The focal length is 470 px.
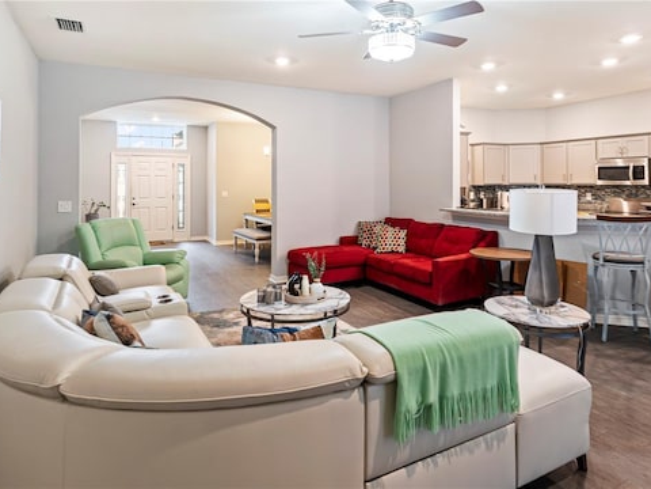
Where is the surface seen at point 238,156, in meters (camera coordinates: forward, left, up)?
(10.75, 1.99, 2.00)

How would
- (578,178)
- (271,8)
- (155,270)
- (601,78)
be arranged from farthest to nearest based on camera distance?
(578,178), (601,78), (155,270), (271,8)

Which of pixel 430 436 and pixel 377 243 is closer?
pixel 430 436

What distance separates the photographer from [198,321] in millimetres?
4735

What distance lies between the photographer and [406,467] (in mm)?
1592

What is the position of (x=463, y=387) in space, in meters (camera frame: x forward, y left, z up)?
(1.62, -0.48, -0.50)

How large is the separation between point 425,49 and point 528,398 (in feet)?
12.5

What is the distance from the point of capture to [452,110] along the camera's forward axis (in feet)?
19.5

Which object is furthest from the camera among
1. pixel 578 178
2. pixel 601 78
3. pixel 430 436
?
pixel 578 178

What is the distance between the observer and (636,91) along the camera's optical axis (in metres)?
6.62

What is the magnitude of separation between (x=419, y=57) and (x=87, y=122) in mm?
8416

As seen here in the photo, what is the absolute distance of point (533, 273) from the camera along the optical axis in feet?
8.72

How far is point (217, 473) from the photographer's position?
134 cm

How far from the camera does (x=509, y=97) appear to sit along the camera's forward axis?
7.11 meters

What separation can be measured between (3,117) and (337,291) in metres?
2.79

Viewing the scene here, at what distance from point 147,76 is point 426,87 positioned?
3.57 metres

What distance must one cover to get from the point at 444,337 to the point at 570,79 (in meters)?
5.66

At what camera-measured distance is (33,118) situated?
474 cm

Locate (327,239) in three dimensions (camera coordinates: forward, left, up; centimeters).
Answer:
(689, -3, 7)

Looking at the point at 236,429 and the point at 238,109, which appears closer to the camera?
the point at 236,429

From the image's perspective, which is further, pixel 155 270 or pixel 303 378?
pixel 155 270

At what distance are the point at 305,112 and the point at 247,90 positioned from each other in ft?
2.83

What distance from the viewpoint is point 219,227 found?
1080 centimetres
